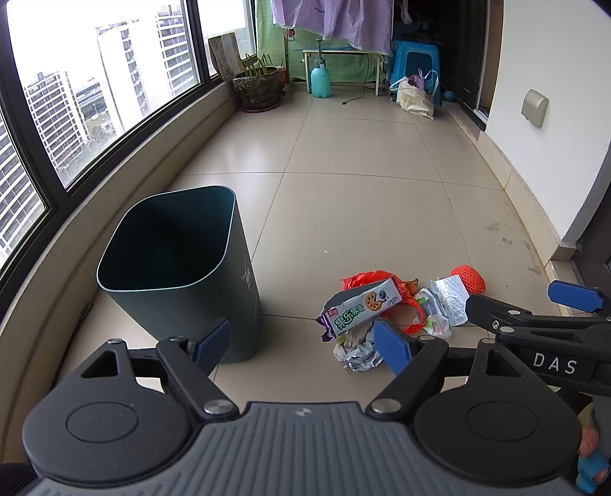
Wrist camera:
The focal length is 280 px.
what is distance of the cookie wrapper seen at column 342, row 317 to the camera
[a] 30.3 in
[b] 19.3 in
b
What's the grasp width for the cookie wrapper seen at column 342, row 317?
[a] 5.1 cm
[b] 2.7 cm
a
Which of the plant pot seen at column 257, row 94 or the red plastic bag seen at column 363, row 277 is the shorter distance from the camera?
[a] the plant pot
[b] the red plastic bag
b
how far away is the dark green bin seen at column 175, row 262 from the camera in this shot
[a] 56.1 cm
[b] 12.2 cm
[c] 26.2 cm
a
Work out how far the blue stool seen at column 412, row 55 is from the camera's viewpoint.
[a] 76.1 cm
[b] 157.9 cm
b
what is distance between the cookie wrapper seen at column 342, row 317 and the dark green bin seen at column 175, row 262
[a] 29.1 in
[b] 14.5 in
b
